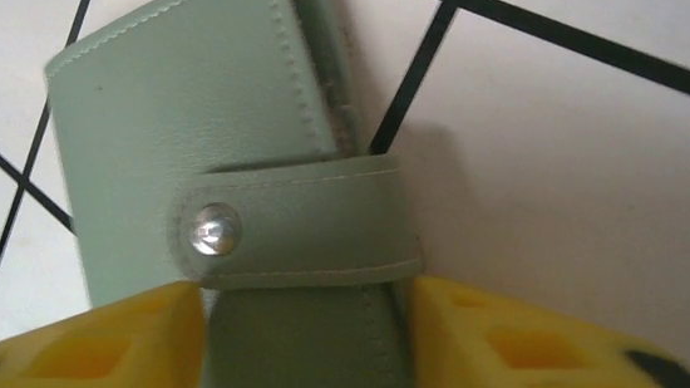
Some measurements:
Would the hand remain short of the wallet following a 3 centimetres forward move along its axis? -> no
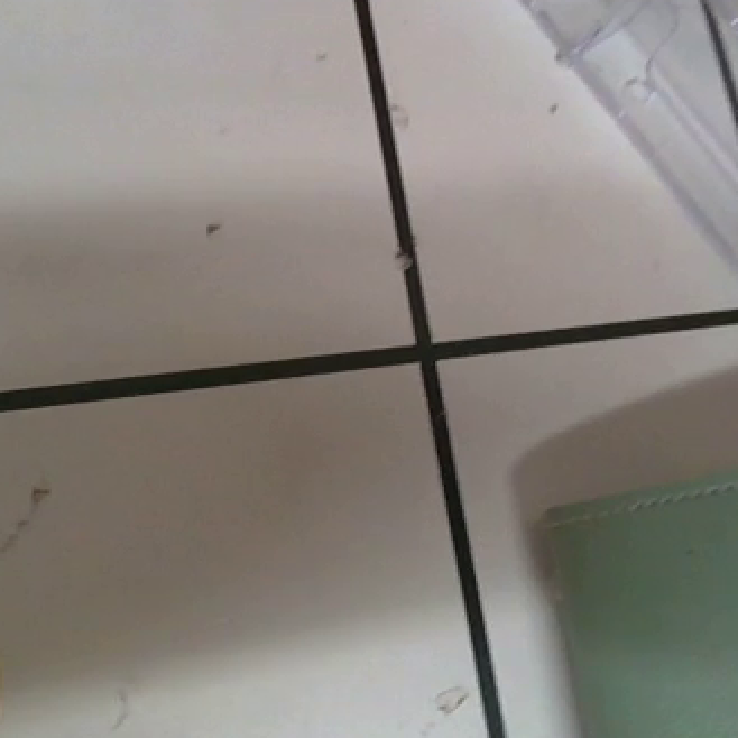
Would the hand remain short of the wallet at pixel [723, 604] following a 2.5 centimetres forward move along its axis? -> yes
